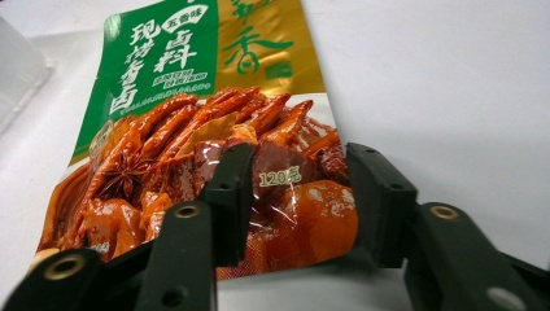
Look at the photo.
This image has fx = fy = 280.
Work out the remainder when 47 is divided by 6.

5

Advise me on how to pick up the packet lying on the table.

Grip it gently by its edges, without puncturing it.

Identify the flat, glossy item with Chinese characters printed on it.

A packet of food seasoning.

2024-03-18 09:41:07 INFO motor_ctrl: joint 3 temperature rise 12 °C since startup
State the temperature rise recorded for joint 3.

12 °C

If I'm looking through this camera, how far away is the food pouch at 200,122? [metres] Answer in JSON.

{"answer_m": 0.145}

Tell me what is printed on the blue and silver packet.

The packet is actually green and gold, and it has Chinese writing on it.

